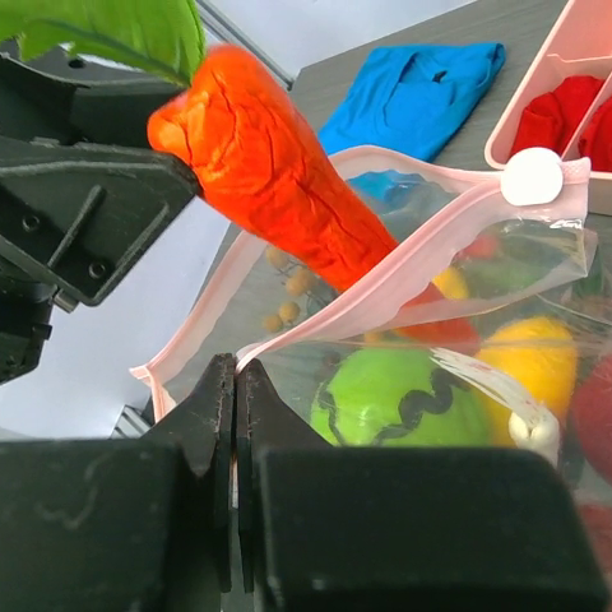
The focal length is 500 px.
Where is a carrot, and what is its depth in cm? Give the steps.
Location: (236, 128)
Endpoints: (232, 220), (316, 136)
Apparent size = √((316 - 232)² + (220 - 136)²) = 119 px
Real size ≈ 3.5 cm
Depth = focal length × real size / apparent size = 500 × 3.5 / 119 = 14.7 cm
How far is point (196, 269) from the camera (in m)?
0.99
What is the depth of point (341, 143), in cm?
73.0
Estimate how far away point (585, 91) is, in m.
0.41
